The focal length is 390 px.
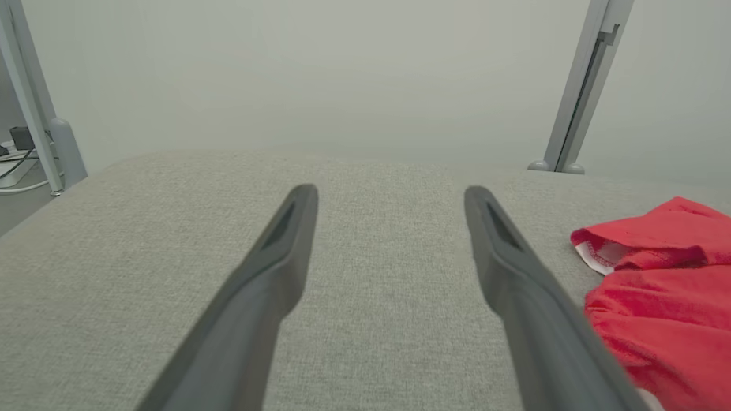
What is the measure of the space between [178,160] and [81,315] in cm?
23.1

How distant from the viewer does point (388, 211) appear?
13.77 inches

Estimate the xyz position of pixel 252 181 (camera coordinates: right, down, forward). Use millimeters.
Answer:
(-113, -24, 399)

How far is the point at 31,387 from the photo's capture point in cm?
21.8

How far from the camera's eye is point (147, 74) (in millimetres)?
725

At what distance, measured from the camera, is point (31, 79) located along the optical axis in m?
0.781

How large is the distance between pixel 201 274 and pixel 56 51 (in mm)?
716

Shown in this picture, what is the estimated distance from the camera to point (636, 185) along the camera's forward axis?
0.415 m

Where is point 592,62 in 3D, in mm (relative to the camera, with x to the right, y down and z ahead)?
(397, -249, 618)

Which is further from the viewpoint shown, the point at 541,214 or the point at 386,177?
the point at 386,177

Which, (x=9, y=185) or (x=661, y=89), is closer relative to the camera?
(x=661, y=89)

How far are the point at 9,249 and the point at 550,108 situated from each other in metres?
0.731

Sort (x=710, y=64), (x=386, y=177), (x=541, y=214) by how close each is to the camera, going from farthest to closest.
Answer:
1. (x=710, y=64)
2. (x=386, y=177)
3. (x=541, y=214)

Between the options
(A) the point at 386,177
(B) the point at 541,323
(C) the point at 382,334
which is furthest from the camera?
(A) the point at 386,177

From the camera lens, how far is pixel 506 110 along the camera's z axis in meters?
0.670

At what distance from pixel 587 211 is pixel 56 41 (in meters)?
0.912

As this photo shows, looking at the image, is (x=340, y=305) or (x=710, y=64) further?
(x=710, y=64)

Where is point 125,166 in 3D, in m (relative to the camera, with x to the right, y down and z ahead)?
(-0.268, -0.045, 0.452)

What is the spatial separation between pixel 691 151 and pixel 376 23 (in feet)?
2.100

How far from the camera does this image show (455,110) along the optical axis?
683 millimetres

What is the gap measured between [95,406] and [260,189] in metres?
0.212

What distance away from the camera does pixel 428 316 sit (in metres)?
0.251

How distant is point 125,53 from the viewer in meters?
0.708
